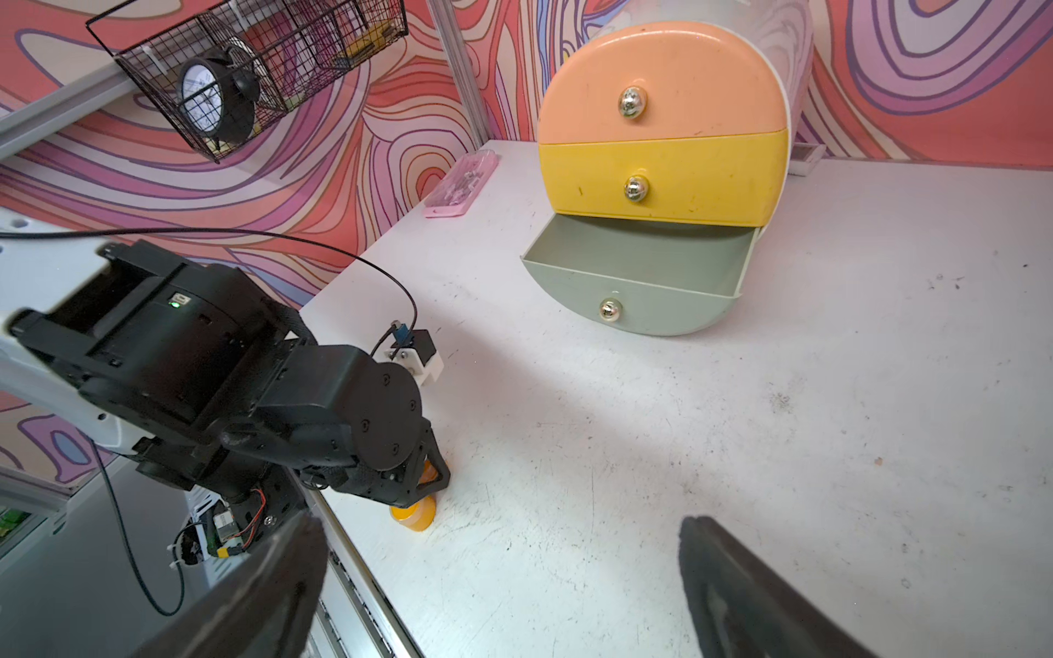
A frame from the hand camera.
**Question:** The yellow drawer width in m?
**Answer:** 0.077 m

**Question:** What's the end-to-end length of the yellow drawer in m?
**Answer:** 0.234 m

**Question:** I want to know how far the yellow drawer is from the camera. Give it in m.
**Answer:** 0.341 m

